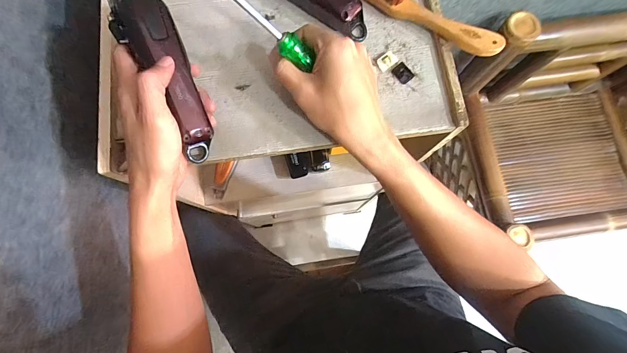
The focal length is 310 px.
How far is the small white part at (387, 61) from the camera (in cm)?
35.9
